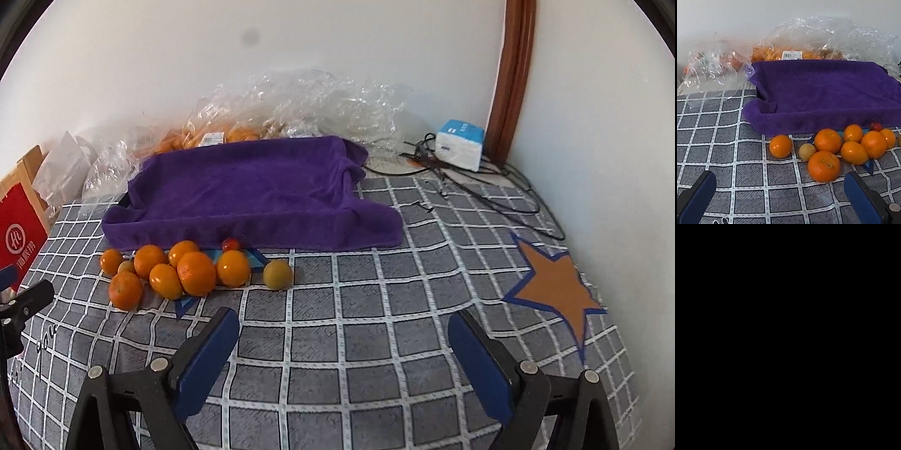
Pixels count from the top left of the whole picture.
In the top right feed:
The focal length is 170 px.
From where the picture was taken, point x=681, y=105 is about 30.0 cm away.
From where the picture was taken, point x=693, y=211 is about 6.3 cm away.
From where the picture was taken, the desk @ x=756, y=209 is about 16.4 cm away.
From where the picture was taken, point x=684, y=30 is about 44.7 cm away.
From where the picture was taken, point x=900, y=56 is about 56.1 cm away.
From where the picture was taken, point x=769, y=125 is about 24.4 cm away.
